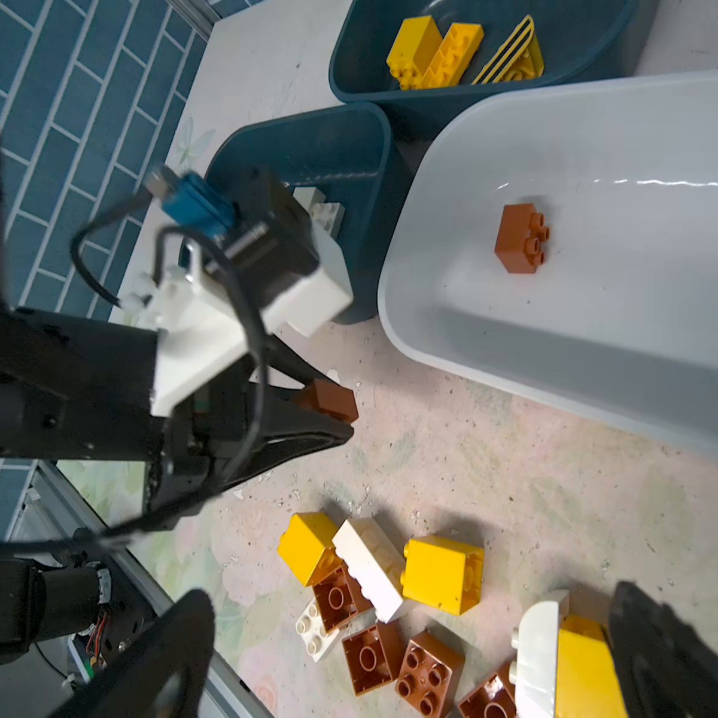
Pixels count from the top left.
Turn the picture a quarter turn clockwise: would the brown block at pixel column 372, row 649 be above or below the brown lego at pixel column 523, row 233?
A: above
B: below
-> A
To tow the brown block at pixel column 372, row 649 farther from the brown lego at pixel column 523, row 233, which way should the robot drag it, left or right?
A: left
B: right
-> A
